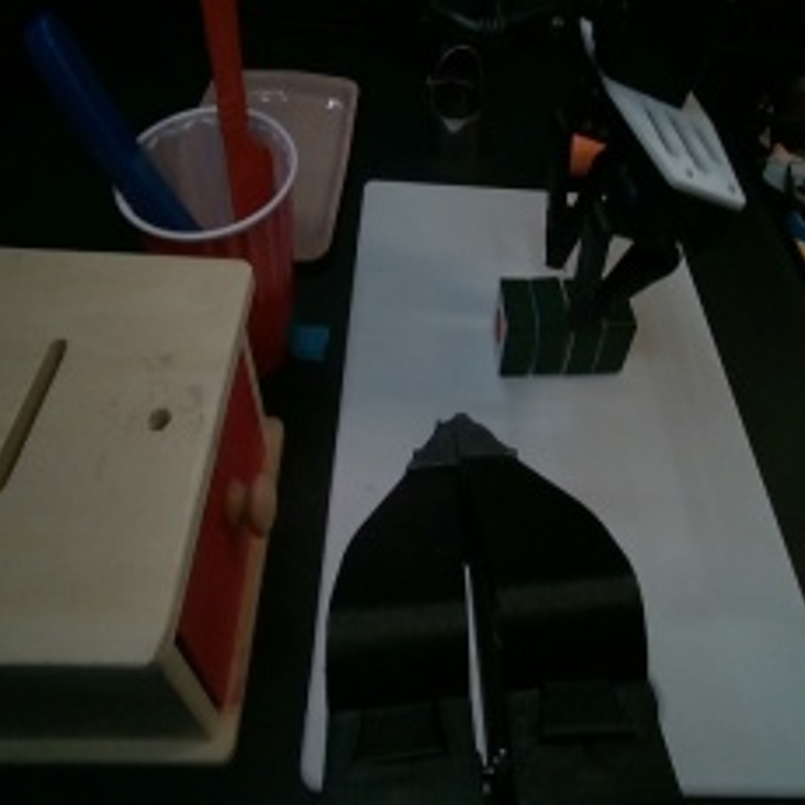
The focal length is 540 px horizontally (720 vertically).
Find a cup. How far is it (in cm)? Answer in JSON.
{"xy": [187, 148], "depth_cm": 24.9}
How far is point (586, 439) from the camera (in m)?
0.269
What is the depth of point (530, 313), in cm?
27.0
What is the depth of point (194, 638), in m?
0.164
